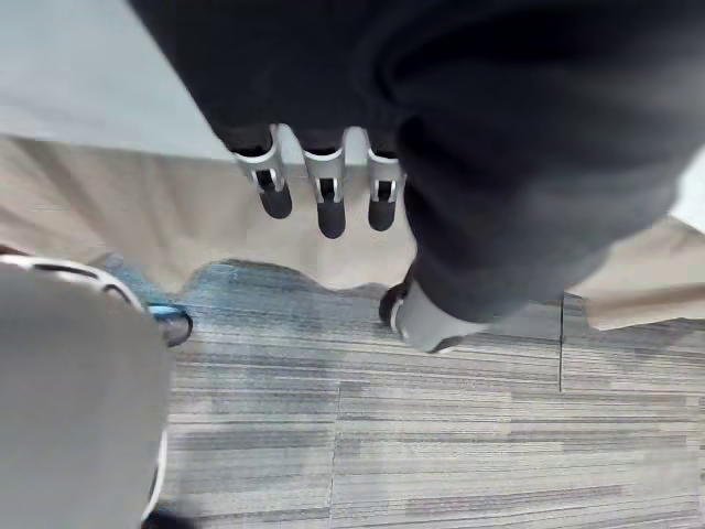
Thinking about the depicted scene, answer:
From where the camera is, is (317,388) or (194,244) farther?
(317,388)

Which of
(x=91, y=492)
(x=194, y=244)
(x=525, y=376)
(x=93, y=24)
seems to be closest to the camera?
(x=93, y=24)

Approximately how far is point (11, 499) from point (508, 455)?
740mm

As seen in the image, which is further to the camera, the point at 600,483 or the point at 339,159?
the point at 600,483

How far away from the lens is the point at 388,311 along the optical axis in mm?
151

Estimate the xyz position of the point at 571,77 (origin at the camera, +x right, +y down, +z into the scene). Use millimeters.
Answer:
(27, -26, 43)

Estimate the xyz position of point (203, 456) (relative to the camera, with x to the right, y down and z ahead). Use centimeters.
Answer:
(-23.0, 26.4, 48.6)

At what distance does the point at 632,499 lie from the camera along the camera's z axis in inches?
29.54

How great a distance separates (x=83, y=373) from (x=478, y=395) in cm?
64.2

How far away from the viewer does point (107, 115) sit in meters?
0.131

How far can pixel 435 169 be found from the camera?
0.198 ft

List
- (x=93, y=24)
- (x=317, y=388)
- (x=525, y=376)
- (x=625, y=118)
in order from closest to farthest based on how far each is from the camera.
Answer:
1. (x=625, y=118)
2. (x=93, y=24)
3. (x=317, y=388)
4. (x=525, y=376)

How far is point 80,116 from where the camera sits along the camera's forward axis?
13.2 cm

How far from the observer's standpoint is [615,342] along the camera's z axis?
761mm

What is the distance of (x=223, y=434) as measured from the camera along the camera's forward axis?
1.624 ft

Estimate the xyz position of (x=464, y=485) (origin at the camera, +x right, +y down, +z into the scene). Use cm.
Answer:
(19.2, 39.0, 62.0)

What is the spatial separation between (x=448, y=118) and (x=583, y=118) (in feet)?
0.061

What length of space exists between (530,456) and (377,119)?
2.612 ft

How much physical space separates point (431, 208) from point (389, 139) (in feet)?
0.130

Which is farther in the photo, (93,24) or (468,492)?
(468,492)

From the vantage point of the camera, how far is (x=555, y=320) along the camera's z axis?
28.03 inches

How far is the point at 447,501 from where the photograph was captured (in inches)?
23.89

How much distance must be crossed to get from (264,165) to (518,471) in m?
0.770
